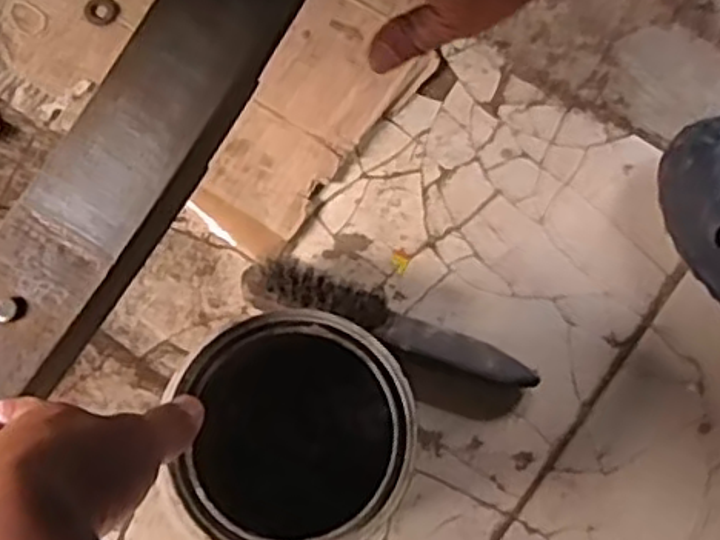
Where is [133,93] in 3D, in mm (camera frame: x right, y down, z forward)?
(-121, -95, 461)

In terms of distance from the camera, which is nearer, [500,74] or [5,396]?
[5,396]

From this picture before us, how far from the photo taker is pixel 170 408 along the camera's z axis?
381 mm

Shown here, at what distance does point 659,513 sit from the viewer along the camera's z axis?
64.9cm

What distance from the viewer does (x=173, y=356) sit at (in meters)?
0.69

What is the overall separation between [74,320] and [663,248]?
0.47 m

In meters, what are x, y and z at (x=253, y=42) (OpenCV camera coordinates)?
(-0.057, -0.121, 0.457)

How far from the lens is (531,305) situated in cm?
69.0

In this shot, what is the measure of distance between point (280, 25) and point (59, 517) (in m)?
0.28

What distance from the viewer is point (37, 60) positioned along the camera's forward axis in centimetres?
72.7

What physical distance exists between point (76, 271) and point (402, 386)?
0.675 ft

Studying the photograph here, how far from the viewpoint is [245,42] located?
45.7 centimetres

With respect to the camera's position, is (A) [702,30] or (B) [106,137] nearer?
(B) [106,137]

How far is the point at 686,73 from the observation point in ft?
2.40

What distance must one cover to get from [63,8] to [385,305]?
37.4cm

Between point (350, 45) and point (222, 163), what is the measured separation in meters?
0.15

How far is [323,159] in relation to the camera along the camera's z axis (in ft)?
2.35

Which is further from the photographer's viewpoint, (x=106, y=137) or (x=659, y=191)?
(x=659, y=191)

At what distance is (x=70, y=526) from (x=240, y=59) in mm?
269

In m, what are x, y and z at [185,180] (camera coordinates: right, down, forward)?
(-0.094, -0.048, 0.464)

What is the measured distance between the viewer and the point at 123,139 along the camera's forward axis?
45.8cm
